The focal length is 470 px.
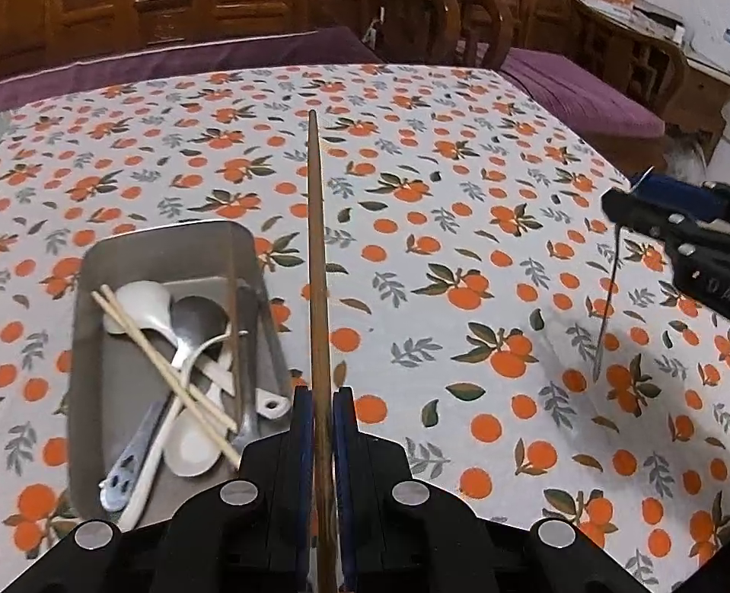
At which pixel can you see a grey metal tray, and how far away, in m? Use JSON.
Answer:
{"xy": [165, 240], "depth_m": 0.310}

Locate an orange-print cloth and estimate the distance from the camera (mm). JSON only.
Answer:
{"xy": [476, 240], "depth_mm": 422}

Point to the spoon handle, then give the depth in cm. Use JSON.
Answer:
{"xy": [604, 316], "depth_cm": 36.8}

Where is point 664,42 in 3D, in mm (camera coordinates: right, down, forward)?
(904, -730, 1021)

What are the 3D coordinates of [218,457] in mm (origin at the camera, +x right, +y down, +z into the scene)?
(-78, 89, 236)

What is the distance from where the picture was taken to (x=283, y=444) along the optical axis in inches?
3.87

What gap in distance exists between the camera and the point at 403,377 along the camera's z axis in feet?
1.016

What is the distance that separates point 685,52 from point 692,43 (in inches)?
10.96

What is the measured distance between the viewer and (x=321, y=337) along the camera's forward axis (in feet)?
0.473

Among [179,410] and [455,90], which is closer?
[179,410]

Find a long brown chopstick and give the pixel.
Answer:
(316, 263)

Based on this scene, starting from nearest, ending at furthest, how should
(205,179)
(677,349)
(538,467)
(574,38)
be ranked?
1. (538,467)
2. (677,349)
3. (205,179)
4. (574,38)

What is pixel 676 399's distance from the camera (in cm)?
31.8

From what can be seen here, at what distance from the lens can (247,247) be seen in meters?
0.317

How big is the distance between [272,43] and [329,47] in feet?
0.502

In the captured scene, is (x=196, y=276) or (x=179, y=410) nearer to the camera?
(x=179, y=410)

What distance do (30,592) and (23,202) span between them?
0.482 metres

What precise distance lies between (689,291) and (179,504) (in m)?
0.269

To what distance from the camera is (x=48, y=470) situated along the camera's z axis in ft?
0.728

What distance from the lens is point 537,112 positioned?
681 mm

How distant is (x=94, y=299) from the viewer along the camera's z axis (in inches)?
11.24
